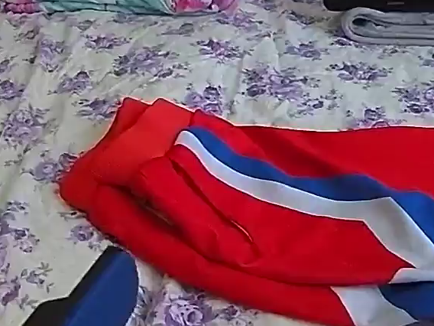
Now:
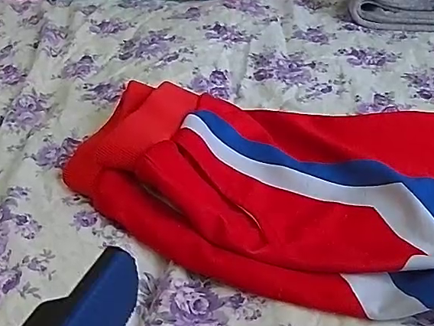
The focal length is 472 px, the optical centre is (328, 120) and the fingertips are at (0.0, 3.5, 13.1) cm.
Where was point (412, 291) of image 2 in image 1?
[400, 303]
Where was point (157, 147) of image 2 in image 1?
[151, 163]
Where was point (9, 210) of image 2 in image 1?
[7, 223]
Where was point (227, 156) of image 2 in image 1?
[220, 172]
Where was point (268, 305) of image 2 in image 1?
[260, 317]
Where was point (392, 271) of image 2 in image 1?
[381, 283]
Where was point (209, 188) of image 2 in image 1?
[203, 203]
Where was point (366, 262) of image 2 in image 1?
[356, 275]
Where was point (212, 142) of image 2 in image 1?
[205, 158]
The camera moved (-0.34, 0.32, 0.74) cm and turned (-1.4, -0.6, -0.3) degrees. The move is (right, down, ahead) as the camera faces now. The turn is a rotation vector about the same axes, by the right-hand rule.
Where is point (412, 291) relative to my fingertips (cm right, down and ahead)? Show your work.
Same point in image 1: (400, 303)
Lens distortion: too large to triangulate
Depth ≈ 23.7 cm
Right of the camera ≈ 4.5 cm
Down from the camera ≈ 9.1 cm
Offset = (right, down, depth) - fingertips = (4.5, 9.1, 23.7) - (0.0, 3.5, 13.1) = (4.5, 5.6, 10.6) cm
Would the fingertips close on that exact spot? no
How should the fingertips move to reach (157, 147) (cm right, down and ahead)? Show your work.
Same point in image 1: (151, 163)
Lens distortion: too large to triangulate
Depth ≈ 27.7 cm
Right of the camera ≈ -10.5 cm
Down from the camera ≈ 1.6 cm
Offset = (right, down, depth) - fingertips = (-10.5, 1.6, 27.7) - (0.0, 3.5, 13.1) = (-10.5, -1.9, 14.6) cm
Would the fingertips close on that exact spot? no
